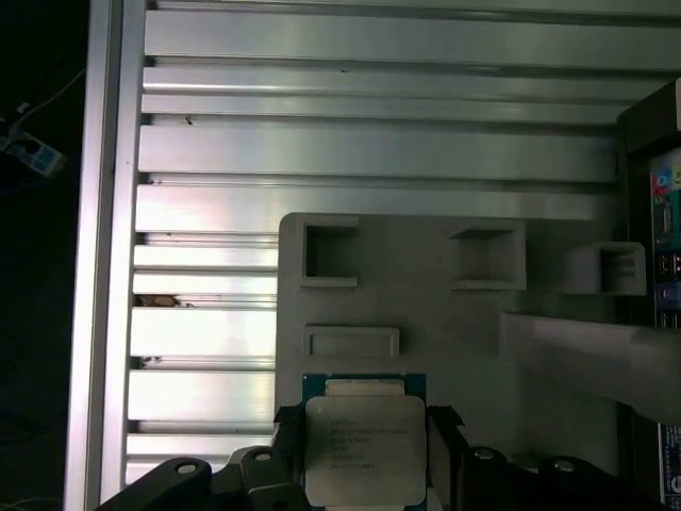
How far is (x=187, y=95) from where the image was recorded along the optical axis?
0.279 metres

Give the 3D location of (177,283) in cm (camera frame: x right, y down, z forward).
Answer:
(-10.5, 1.5, 27.1)

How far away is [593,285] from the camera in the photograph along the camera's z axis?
0.767 feet

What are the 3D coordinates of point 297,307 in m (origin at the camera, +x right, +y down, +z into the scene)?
(-0.027, 0.029, 0.264)

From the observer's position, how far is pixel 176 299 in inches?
10.71

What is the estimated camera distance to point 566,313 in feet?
0.886

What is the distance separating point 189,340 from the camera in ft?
0.881

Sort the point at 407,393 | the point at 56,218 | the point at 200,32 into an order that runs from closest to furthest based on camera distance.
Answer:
the point at 407,393, the point at 200,32, the point at 56,218

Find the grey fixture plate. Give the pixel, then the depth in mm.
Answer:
(426, 320), 266 mm

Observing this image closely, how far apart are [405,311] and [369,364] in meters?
0.040

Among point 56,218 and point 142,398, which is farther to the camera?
point 56,218

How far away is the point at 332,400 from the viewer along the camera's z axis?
0.144m

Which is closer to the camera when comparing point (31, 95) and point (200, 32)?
point (200, 32)

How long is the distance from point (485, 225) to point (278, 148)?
0.461 feet

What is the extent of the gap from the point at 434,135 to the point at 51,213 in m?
1.142

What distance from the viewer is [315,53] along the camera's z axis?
28.3cm

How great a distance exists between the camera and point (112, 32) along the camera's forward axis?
27.9 centimetres

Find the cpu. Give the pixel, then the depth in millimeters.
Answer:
[364, 448], 142 millimeters

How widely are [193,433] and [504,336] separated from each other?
207 millimetres
